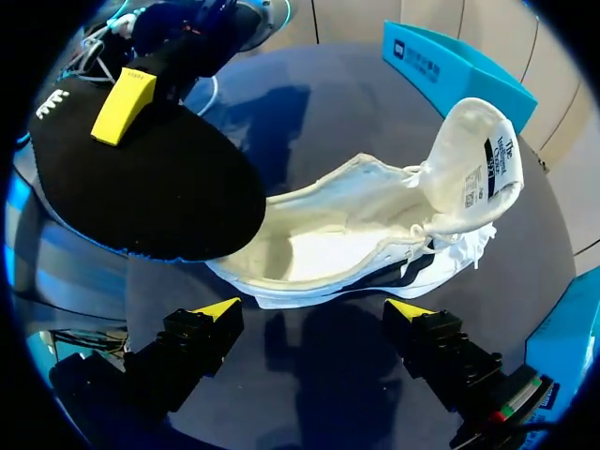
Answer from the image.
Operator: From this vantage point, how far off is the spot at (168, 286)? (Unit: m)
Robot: 0.217 m or so.
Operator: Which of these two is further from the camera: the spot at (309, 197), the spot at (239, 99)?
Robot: The spot at (239, 99) is more distant.
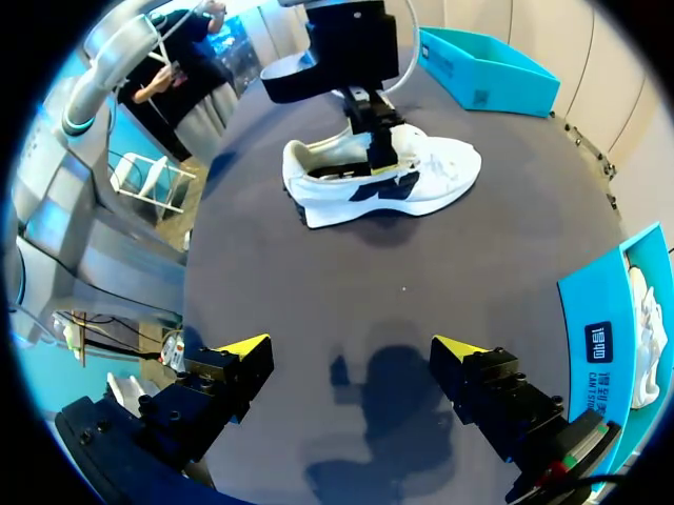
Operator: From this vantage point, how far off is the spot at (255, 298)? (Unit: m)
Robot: 0.308 m or so.
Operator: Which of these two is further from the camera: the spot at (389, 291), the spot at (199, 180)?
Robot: The spot at (199, 180) is more distant.
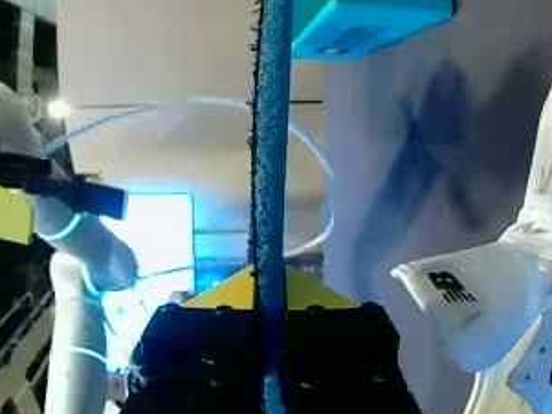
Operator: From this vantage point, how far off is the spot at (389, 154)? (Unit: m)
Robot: 0.579 m or so.
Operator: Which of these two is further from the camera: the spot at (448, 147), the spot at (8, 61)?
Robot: The spot at (8, 61) is more distant.
